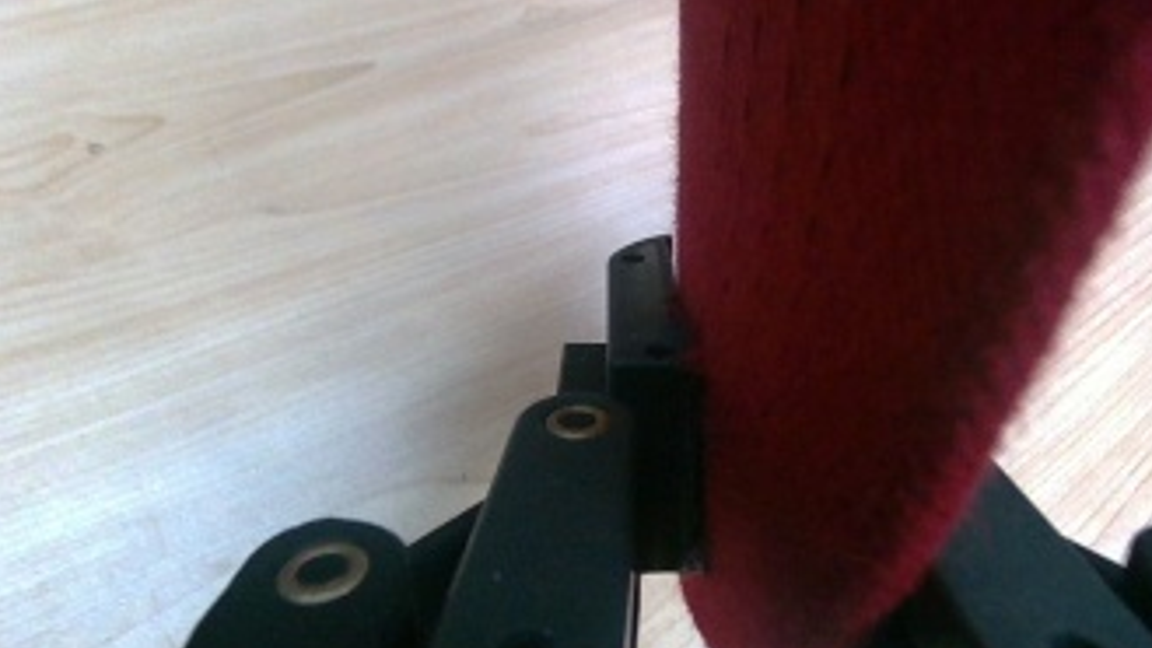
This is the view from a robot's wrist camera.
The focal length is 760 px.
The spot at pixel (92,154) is 0.0 centimetres above the table.
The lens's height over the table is 19.3 centimetres.
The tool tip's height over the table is 10.1 centimetres.
